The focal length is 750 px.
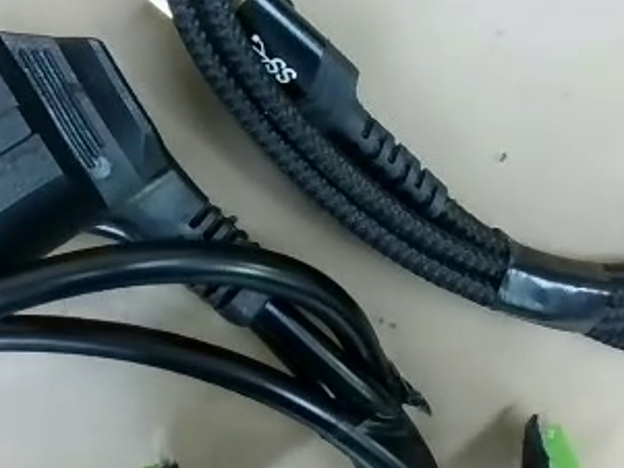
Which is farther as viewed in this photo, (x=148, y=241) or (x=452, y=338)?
(x=452, y=338)

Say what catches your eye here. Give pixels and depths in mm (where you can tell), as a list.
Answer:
- smooth cord [139,353]
- round black plug [15,148]: 99 mm
- braided cable [388,148]

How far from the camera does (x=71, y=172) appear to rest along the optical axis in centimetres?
10.3

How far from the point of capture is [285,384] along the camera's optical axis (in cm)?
12.6

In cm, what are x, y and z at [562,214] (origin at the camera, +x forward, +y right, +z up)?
(13.4, 4.6, 0.4)

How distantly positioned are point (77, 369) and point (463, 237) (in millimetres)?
80

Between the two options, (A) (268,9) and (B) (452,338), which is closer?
(A) (268,9)

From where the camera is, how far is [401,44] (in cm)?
12.4

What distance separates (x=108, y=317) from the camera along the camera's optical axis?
0.14 m

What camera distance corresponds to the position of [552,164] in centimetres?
13.1

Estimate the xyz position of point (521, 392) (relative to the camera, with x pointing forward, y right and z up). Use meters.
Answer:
(0.147, 0.043, -0.031)

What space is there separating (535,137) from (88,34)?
0.263 feet

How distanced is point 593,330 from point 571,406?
26 mm

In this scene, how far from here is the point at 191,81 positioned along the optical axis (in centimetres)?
12.6

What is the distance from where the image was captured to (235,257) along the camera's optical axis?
11.2 centimetres

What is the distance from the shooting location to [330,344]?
128 mm

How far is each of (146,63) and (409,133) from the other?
0.05 meters
